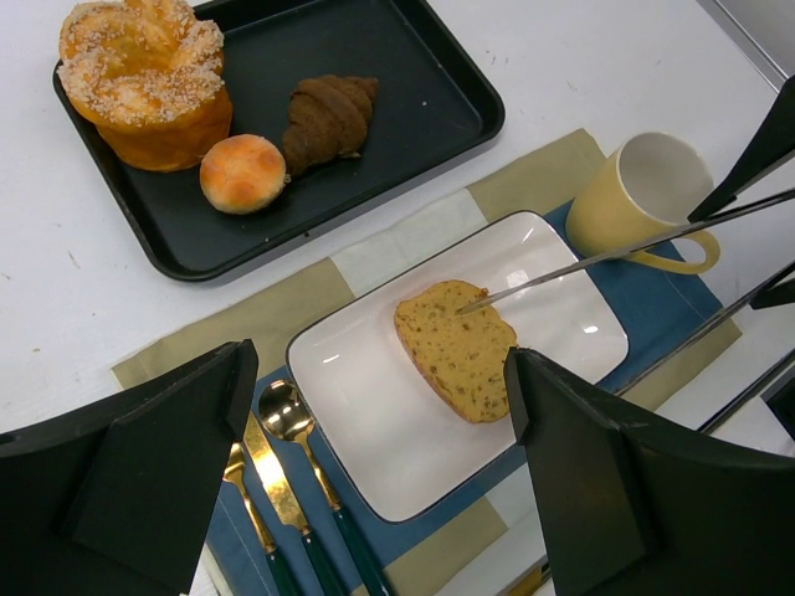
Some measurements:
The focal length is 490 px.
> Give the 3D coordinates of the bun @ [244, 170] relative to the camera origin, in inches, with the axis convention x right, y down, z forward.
-4.6, -4.0, 14.7
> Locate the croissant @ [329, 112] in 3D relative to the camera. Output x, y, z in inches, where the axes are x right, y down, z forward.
-2.2, -6.1, 15.6
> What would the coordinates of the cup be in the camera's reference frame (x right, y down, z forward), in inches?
8.3, -3.7, 16.2
